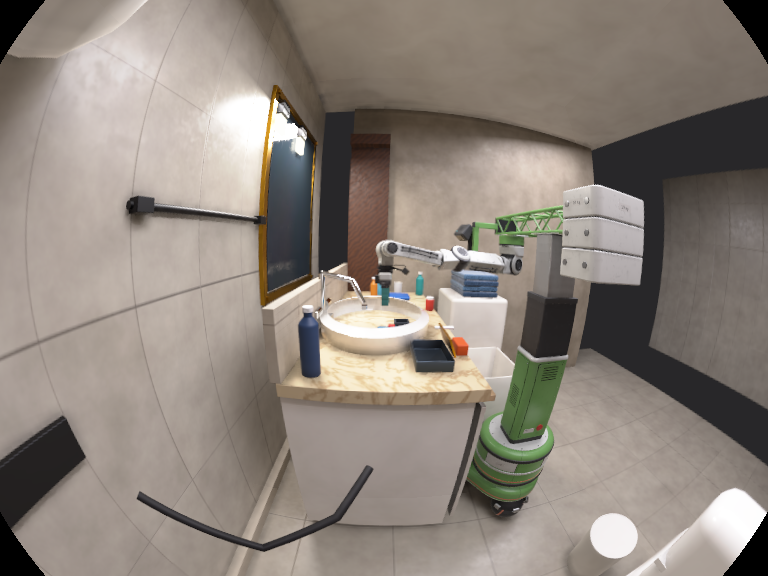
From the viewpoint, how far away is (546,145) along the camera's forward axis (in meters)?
2.230

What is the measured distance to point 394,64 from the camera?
1453mm

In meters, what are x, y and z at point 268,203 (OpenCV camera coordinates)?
(-0.588, -0.430, 1.232)

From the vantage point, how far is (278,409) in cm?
143.9

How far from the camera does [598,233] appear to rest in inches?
21.34

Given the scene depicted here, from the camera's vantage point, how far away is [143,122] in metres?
0.383

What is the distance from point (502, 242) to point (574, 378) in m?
2.262

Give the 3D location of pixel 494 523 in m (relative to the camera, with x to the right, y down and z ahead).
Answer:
(0.574, 1.223, 0.924)

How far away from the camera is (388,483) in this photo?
0.876 metres

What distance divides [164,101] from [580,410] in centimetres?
319.0

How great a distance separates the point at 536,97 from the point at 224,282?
8.349ft

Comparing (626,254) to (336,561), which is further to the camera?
(336,561)

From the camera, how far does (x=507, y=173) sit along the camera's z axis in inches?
90.42

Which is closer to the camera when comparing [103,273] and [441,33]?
[103,273]

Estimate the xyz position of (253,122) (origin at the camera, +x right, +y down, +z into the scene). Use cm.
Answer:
(-59.9, -76.0, 96.6)

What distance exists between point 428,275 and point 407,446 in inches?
70.74

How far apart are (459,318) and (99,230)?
6.772ft

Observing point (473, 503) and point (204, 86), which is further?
point (473, 503)

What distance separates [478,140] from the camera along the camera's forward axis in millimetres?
2243

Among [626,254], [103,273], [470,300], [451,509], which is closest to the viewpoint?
[103,273]

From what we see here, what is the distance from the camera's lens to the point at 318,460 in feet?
2.802

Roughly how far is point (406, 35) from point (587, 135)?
86.25 inches

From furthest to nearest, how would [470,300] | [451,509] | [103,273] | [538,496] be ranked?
[470,300], [538,496], [451,509], [103,273]
